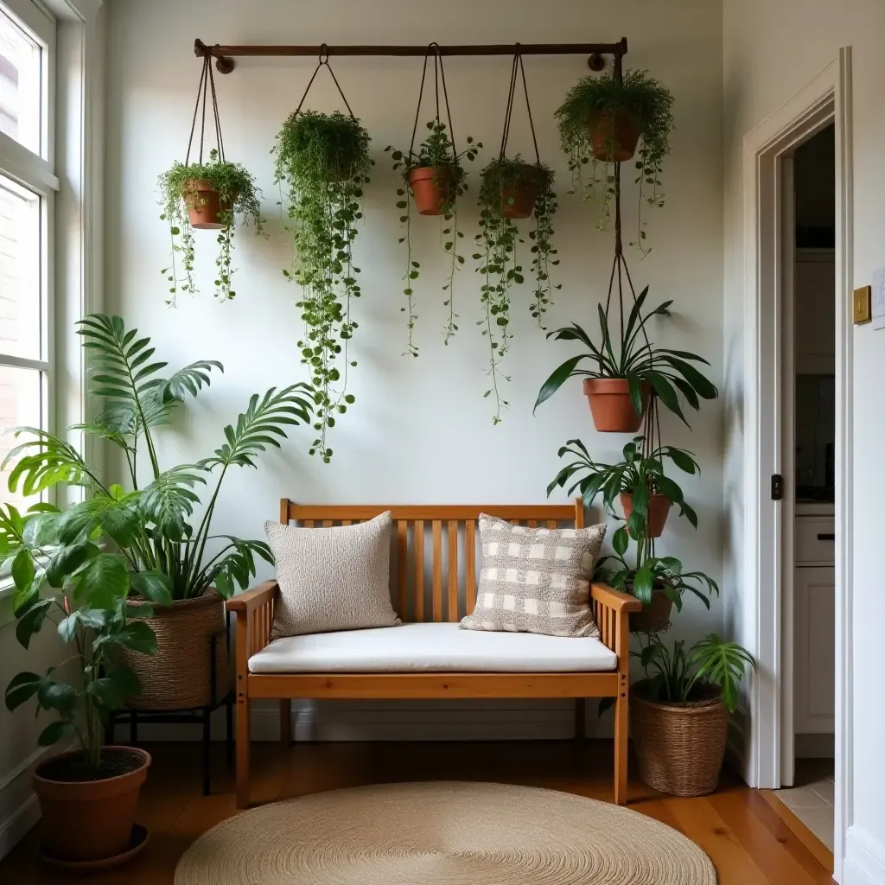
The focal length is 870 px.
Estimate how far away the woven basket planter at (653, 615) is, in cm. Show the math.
Opposite edges: (653, 590), (653, 633)
Physical size ≈ 14.7 cm
Apparent size = 633 - 590 = 43 px
Depth = focal length × physical size / apparent size = 870 × 14.7 / 43 = 297.4 cm
